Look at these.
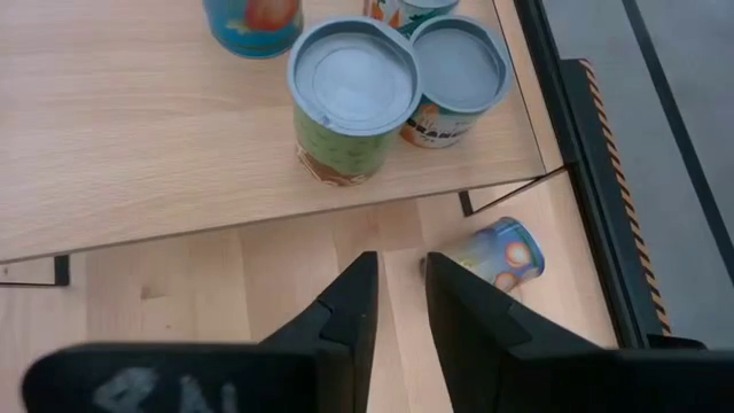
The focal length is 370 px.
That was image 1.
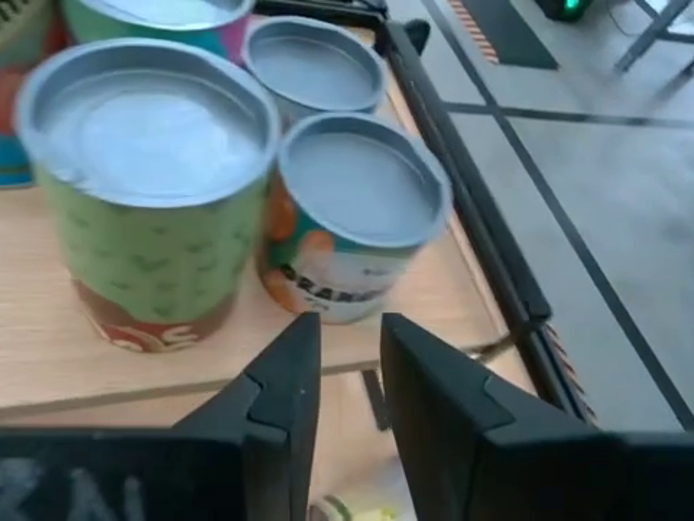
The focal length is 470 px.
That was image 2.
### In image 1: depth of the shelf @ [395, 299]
15.0 in

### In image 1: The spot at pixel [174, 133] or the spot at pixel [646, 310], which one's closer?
The spot at pixel [174, 133]

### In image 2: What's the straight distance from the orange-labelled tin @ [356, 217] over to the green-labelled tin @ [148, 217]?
2.8 in

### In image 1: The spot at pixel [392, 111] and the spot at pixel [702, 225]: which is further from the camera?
The spot at pixel [702, 225]

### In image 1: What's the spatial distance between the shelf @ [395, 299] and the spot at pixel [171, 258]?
8.8 in

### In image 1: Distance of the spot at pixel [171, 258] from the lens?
14.1 in

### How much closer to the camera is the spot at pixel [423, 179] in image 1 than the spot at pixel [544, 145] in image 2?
77.1 in

